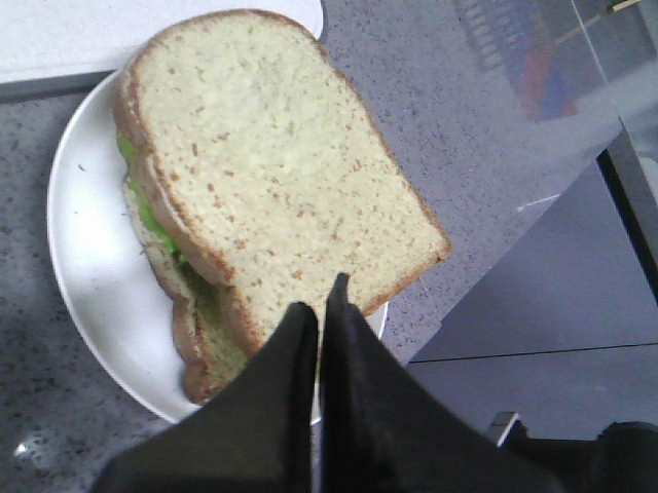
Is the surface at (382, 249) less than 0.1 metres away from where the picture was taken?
No.
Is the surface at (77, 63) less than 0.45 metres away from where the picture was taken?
Yes.
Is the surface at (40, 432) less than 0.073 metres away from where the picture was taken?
No.
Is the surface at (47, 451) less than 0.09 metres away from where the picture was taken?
No.
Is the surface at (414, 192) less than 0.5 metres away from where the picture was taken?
Yes.
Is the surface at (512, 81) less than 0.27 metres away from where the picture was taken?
No.
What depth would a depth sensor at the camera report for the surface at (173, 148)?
0.18 metres.
